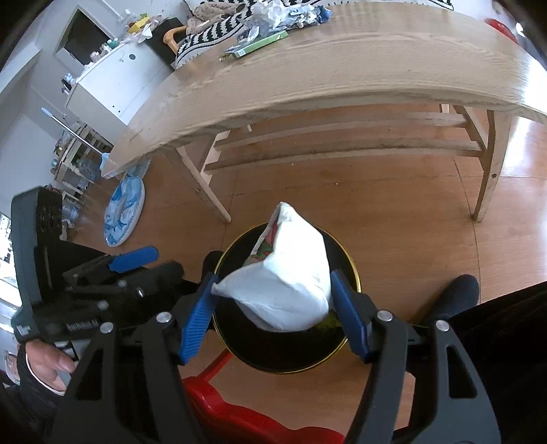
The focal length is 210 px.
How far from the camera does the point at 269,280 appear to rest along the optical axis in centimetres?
8.4

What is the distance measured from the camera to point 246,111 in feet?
0.598

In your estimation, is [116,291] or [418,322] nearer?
[116,291]

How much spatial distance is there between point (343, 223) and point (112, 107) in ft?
4.999

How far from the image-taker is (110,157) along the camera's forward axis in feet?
1.397

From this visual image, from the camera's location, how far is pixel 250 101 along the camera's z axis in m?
0.187

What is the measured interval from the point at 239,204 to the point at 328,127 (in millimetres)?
421

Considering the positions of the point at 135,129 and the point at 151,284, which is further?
the point at 135,129

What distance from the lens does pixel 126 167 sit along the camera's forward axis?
1.033 feet

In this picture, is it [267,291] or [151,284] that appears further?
[151,284]

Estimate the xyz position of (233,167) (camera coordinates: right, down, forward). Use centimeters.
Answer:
(-10.2, -13.9, 50.0)

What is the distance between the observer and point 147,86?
44.84 inches

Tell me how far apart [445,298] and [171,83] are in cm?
91.7

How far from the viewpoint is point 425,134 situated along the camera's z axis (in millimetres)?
536

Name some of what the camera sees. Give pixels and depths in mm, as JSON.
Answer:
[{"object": "crumpled white wrapper", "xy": [291, 283], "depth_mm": 85}]

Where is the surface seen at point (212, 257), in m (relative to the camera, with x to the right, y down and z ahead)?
(-0.188, 0.101, 0.615)

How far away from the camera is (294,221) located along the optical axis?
0.108m

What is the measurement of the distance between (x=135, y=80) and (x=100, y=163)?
2.236 ft
